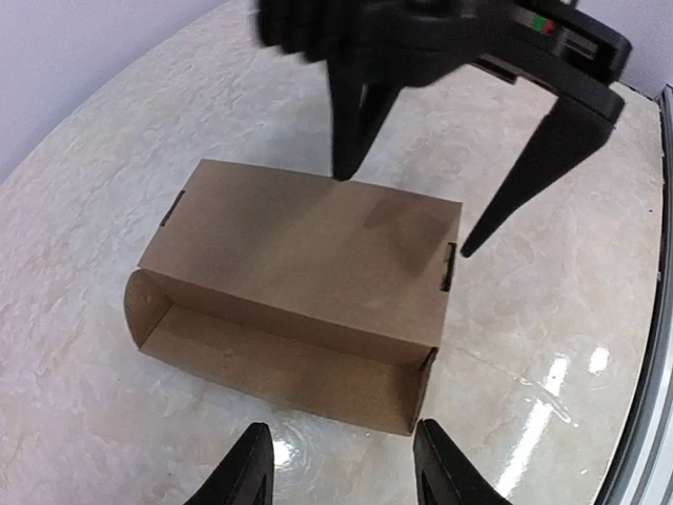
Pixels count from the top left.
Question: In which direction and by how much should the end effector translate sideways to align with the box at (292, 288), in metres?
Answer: 0.024 m to the left

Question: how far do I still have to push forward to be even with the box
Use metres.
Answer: 0.102 m

